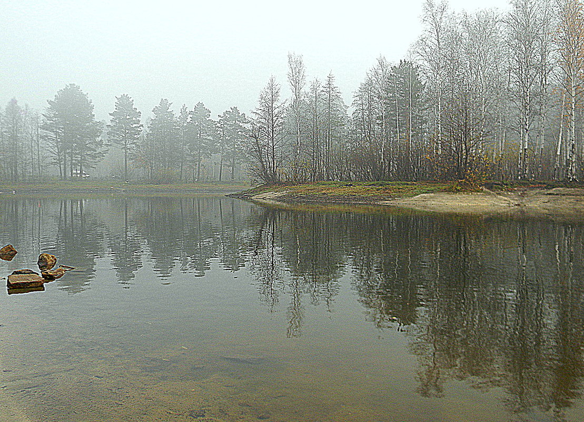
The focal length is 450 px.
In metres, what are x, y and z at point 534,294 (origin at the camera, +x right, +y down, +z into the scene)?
(3.96, 1.36, 7.34)

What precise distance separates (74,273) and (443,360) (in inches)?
310

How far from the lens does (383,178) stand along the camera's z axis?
35.9 m

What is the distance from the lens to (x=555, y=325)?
5852 millimetres

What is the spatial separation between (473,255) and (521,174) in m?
19.6

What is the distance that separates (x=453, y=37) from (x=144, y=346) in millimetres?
33910

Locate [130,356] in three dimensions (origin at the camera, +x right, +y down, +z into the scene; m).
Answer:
(-1.82, 1.64, 5.06)

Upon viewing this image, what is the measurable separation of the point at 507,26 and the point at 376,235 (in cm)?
2378

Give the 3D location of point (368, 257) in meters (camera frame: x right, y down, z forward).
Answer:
(1.83, 1.13, 10.80)

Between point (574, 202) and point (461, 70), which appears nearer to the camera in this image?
point (574, 202)

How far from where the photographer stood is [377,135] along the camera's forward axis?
43.5 metres

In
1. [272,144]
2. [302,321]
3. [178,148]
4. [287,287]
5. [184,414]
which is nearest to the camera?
[184,414]

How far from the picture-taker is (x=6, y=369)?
4.76 metres

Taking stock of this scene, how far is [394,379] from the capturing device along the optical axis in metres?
4.43

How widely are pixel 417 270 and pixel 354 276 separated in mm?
1404

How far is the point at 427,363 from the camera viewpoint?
477 cm

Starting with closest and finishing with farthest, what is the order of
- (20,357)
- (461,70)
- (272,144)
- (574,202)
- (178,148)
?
(20,357), (574,202), (461,70), (272,144), (178,148)

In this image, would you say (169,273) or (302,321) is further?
(169,273)

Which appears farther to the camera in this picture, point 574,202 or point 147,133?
point 147,133

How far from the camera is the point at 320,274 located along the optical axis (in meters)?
9.20

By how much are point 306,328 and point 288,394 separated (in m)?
1.81

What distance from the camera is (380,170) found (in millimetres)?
36312

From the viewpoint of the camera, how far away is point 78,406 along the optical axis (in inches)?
157
